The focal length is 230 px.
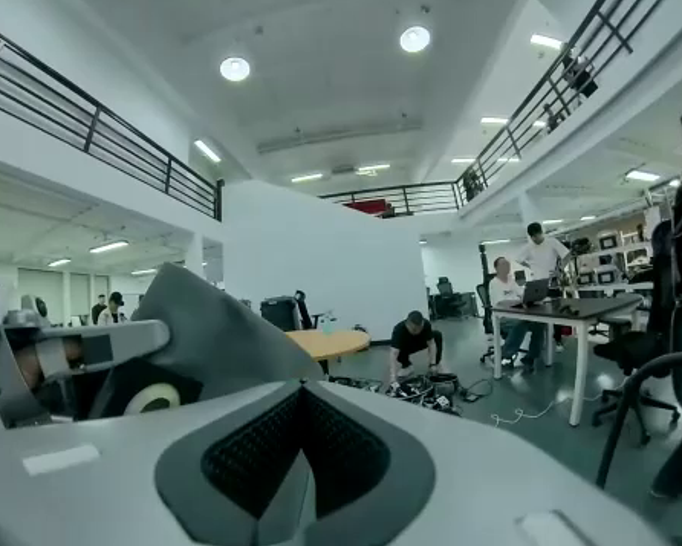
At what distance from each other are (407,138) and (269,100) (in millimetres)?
3752

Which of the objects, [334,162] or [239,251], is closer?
[239,251]

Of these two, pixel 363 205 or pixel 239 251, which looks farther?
pixel 363 205

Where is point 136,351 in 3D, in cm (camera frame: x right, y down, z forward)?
(-16.4, 6.6, 14.2)

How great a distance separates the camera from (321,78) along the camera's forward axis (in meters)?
3.969

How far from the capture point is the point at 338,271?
3.960m

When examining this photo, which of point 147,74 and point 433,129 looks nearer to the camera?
point 147,74

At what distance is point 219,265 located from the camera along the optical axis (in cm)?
371.9

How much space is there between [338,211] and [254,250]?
1.703 meters

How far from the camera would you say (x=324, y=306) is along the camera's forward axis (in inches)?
152.12

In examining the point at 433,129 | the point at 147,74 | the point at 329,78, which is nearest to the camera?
the point at 147,74

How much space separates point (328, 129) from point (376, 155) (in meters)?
1.780

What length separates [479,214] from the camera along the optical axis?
181.41 inches

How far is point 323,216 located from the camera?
4.128m

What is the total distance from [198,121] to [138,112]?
1.480 meters

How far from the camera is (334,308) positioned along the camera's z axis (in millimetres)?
3858

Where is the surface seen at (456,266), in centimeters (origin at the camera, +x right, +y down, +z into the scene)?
(289.6, -14.4, 563.1)

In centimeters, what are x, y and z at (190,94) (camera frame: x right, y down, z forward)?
(-292.6, -366.0, 336.3)

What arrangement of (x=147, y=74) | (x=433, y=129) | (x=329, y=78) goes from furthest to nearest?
(x=433, y=129) > (x=329, y=78) > (x=147, y=74)

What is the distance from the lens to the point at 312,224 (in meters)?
4.107

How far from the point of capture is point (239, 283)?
3.974 m

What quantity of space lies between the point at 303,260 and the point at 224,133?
3810 mm

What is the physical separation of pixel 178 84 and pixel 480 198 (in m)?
6.389
